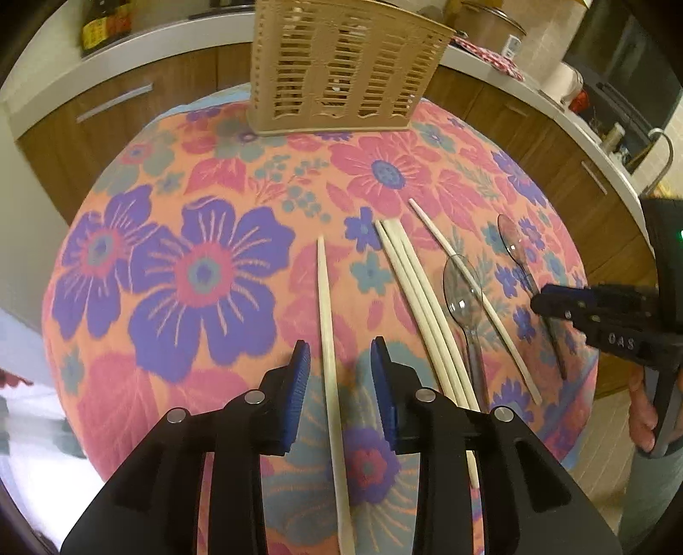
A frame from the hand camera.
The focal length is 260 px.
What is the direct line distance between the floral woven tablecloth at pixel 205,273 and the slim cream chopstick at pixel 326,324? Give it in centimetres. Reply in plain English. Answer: The 3D distance between the floral woven tablecloth at pixel 205,273 and the slim cream chopstick at pixel 326,324 comes to 7.8 centimetres.
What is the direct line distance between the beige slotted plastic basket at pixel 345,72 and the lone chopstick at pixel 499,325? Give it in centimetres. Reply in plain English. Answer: The 3D distance between the beige slotted plastic basket at pixel 345,72 and the lone chopstick at pixel 499,325 comes to 24.5 centimetres.
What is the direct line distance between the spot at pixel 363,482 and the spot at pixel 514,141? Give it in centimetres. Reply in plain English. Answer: The 3D distance between the spot at pixel 363,482 and the spot at pixel 514,141 comes to 103.7 centimetres.
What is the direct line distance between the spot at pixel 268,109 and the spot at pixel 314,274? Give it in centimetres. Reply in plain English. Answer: The 3D distance between the spot at pixel 268,109 and the spot at pixel 314,274 comes to 16.0 centimetres.
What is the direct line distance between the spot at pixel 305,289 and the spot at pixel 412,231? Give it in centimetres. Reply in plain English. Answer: The 3D distance between the spot at pixel 305,289 and the spot at pixel 412,231 comes to 9.5 centimetres.
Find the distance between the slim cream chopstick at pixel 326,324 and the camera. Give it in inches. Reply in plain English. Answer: The estimated depth of the slim cream chopstick at pixel 326,324 from the camera is 5.6 inches.
